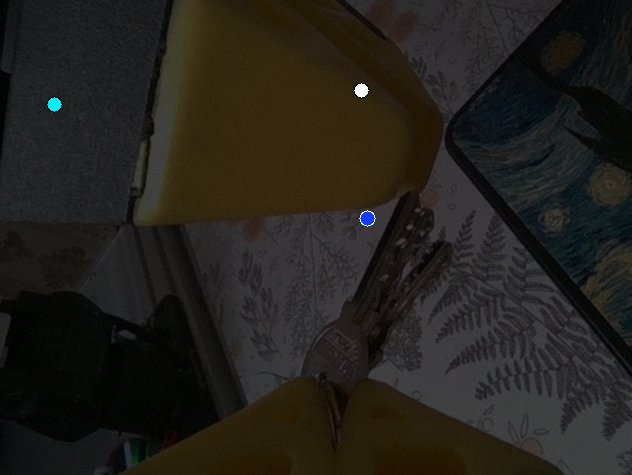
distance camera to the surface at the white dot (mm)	82
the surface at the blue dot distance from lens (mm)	397
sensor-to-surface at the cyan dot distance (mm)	87
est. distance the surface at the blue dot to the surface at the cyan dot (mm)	320
